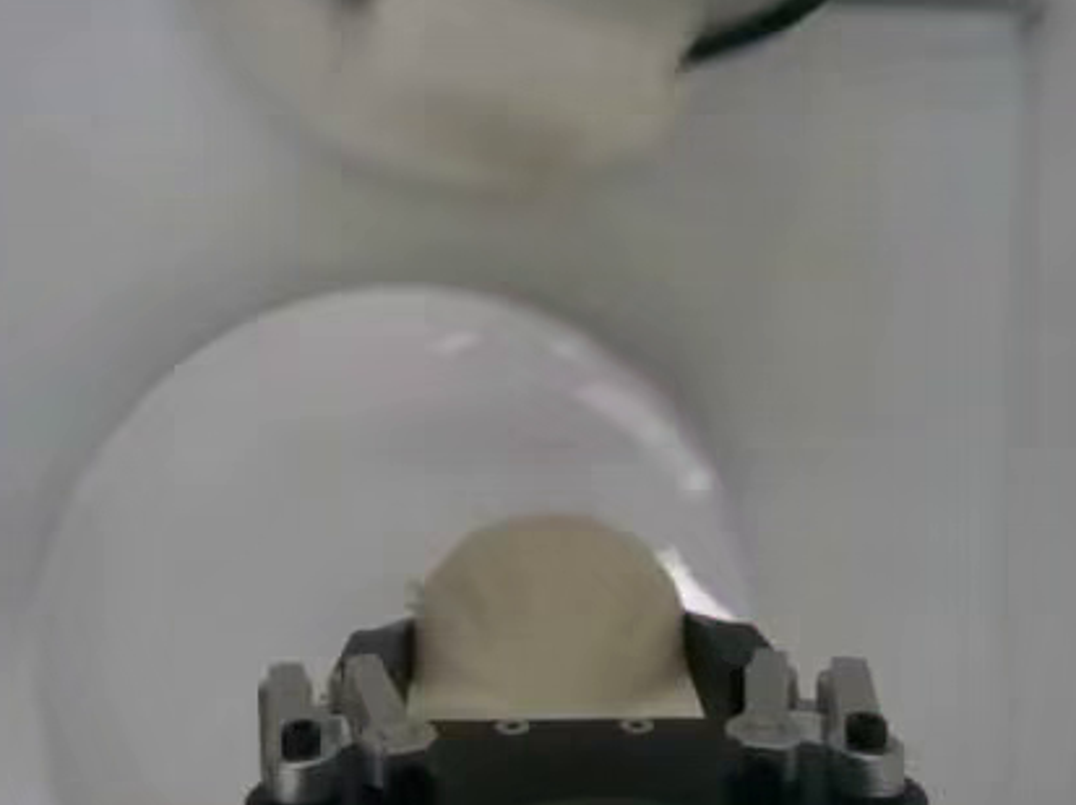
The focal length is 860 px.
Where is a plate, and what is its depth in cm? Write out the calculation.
Pixel: (199, 548)
Edge pixels: (44, 730), (640, 381)
Apparent size = √((640 − 44)² + (730 − 381)²) = 691 px
True size ≈ 29.0 cm
Distance from the camera = focal length × true size ÷ apparent size = 860 × 29.0 ÷ 691 = 36.1 cm
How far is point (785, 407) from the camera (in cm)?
44.8
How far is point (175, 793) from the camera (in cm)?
36.3
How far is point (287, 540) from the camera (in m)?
0.378
